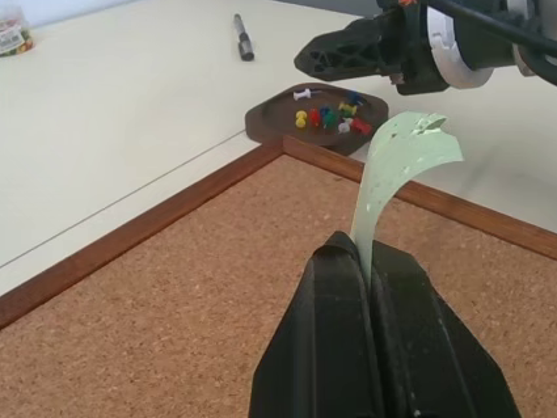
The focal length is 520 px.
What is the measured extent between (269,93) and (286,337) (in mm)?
398

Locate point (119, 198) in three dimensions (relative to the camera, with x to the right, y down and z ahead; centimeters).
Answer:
(-9.7, -0.6, 32.5)

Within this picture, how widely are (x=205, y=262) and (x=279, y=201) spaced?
0.201ft

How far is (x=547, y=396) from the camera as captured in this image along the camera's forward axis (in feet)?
0.57

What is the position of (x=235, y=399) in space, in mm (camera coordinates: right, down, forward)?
(-15, 69, 186)

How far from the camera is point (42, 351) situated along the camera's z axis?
0.21m

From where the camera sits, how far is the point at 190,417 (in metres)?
0.18

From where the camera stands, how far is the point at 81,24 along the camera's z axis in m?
0.67

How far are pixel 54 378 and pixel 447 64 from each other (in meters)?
0.22

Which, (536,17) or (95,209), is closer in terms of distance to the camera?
(536,17)

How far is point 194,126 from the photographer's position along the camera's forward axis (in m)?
0.40

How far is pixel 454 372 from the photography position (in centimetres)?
6.0

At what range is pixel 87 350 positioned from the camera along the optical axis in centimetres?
21.0

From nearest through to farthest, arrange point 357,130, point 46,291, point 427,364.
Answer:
1. point 427,364
2. point 46,291
3. point 357,130

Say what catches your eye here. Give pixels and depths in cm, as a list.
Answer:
- brown tray (275, 114): 39.4 cm
- green note (400, 164): 10.1 cm

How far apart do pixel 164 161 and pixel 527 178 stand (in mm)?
238

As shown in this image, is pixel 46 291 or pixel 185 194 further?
pixel 185 194

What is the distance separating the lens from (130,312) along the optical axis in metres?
0.23
